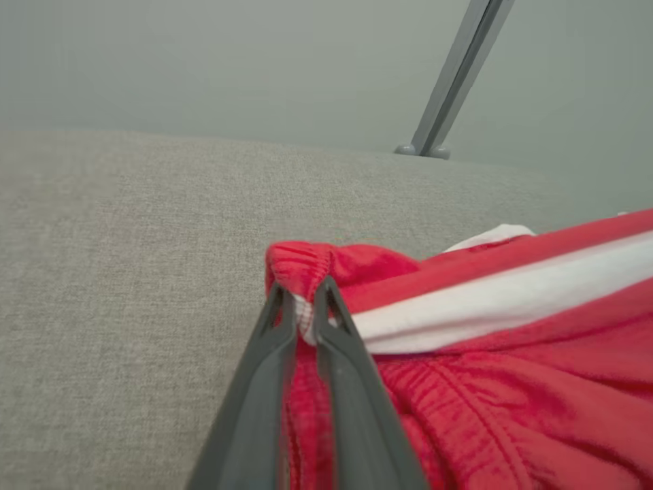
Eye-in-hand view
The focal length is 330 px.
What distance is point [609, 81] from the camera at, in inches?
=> 22.8 in.
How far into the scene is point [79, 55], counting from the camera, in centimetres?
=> 41.5 cm.
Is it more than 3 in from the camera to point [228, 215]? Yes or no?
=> Yes.
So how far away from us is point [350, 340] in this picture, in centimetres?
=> 7.7 cm.
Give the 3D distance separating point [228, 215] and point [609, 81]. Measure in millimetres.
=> 719 mm.
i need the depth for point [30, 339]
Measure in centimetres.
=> 11.7 cm.
